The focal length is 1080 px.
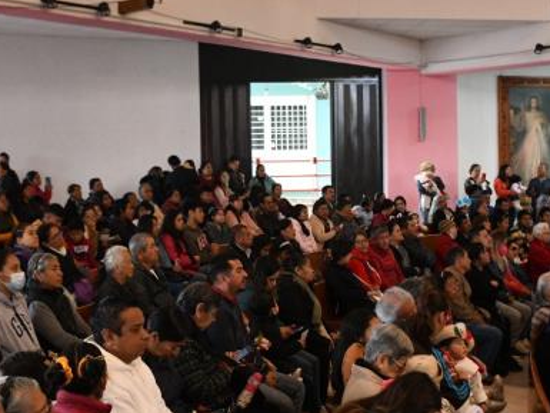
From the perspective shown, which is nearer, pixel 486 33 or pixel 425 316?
pixel 425 316

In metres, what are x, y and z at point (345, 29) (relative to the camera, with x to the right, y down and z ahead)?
(0.93, -2.36, 14.54)

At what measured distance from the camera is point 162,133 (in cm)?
1539

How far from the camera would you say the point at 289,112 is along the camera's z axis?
72.8 ft

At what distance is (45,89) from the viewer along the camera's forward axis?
14350 millimetres

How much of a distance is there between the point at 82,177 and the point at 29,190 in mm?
2760

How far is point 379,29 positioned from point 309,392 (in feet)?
30.7

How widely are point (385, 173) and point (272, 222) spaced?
5.94 m

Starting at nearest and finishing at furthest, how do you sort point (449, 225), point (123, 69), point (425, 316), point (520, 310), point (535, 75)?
1. point (425, 316)
2. point (520, 310)
3. point (449, 225)
4. point (123, 69)
5. point (535, 75)

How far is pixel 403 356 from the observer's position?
4600mm

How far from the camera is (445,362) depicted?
556 centimetres

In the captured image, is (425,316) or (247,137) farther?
(247,137)

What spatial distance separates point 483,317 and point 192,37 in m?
4.85

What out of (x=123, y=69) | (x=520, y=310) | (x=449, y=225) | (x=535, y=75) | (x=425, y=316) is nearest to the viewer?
(x=425, y=316)

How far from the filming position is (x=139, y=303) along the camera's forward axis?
6.61 meters

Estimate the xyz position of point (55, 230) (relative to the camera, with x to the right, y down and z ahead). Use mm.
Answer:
(-1514, 168, 7430)

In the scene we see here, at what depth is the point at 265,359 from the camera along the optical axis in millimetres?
6061

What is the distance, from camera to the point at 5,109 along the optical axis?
1405cm

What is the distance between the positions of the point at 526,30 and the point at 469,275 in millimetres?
7147

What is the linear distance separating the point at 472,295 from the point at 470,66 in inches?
303

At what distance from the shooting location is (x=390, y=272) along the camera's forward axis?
9.52 m

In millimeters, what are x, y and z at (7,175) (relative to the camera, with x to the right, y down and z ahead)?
(-2916, -341, 11814)
